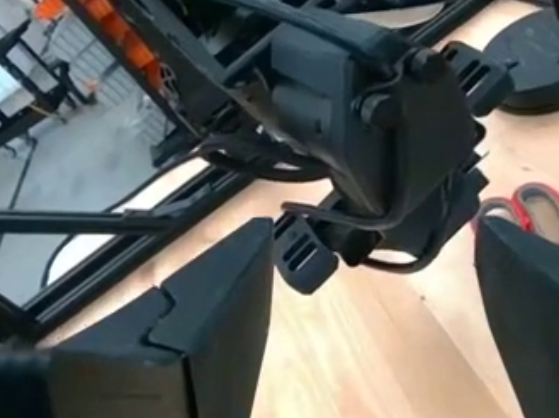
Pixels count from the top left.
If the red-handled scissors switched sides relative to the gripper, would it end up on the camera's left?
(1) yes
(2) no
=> (1) yes
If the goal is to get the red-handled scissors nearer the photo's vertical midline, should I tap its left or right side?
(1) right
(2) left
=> (1) right
